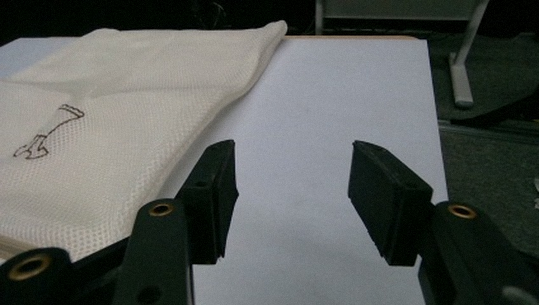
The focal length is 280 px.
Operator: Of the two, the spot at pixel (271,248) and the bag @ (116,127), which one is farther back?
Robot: The bag @ (116,127)
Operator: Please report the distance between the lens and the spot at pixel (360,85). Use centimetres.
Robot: 29.8 cm
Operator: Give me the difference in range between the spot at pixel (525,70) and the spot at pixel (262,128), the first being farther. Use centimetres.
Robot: 109.3 cm
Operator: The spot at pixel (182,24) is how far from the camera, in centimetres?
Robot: 151.4 cm
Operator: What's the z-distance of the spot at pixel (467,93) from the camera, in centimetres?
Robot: 123.6 cm
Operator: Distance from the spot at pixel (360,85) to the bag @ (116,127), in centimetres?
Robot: 26.1 cm
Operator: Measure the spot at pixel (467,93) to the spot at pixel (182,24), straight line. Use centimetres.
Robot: 146.4 cm
